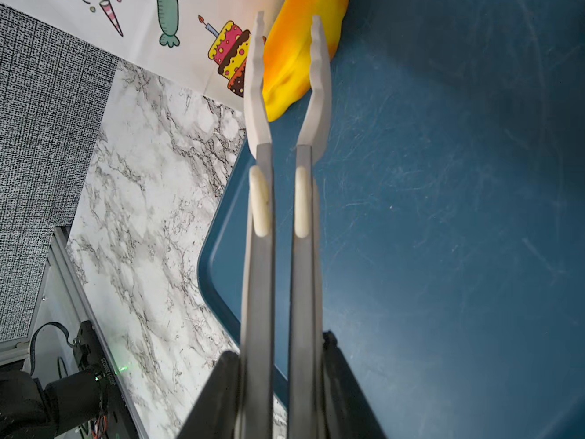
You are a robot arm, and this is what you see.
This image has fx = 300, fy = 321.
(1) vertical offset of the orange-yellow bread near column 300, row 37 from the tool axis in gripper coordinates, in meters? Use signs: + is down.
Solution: -0.091
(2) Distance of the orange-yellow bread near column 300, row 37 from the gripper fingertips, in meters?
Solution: 0.187
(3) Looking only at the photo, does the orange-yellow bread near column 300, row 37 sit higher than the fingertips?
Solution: yes
